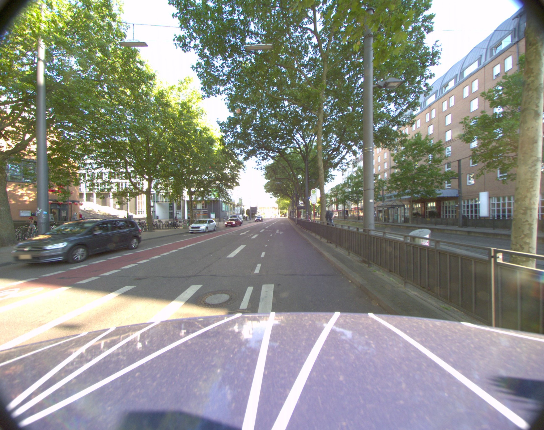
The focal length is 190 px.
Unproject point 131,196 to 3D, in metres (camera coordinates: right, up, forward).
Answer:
(-19.91, 2.88, 26.89)

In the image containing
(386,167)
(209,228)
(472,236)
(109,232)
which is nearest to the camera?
(109,232)

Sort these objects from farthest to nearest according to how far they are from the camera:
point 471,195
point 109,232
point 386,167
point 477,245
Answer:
point 386,167
point 471,195
point 477,245
point 109,232

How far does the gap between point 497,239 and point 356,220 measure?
26.1m

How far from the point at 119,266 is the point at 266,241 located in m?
7.61

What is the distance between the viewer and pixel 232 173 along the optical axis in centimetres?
3274

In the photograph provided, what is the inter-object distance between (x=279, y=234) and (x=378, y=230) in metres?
11.4

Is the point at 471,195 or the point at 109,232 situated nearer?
the point at 109,232

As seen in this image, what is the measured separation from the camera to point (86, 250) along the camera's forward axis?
7437mm

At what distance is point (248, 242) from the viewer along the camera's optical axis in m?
12.1

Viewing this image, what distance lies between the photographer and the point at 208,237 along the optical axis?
1540 centimetres

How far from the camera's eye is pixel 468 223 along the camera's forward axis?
17.1 metres

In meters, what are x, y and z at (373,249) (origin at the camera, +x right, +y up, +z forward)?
(2.41, -0.79, 4.60)

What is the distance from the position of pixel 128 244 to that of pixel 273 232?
37.0 ft

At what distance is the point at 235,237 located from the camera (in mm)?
15482

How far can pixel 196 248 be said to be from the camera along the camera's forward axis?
10.3 m

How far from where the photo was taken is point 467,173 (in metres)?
30.0

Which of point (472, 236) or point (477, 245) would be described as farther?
point (472, 236)

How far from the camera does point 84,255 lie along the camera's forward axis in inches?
288

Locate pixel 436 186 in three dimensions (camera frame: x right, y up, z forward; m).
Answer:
(19.61, 3.62, 22.89)

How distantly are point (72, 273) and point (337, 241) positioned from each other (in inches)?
359

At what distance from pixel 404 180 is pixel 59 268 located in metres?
29.5

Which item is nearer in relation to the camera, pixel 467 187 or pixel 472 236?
pixel 472 236
